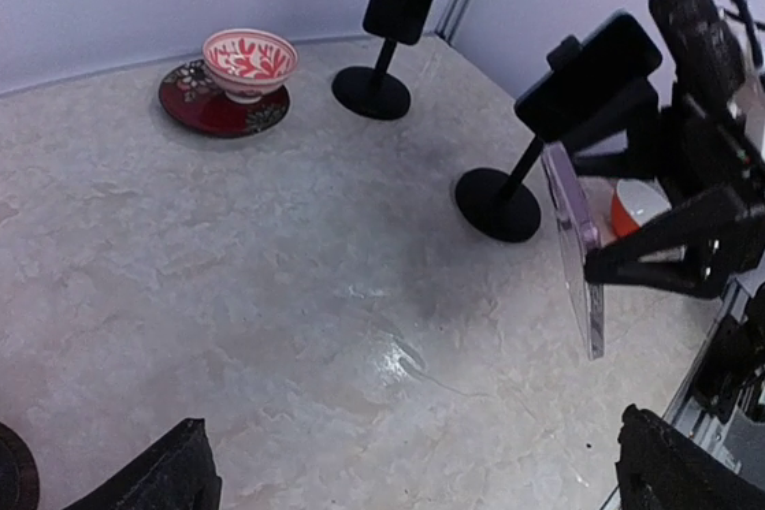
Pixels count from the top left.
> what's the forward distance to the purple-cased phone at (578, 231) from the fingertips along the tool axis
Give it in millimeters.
124 millimeters
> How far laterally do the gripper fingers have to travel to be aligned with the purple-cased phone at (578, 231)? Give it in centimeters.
right: 8 centimeters
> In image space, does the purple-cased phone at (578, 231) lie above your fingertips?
yes
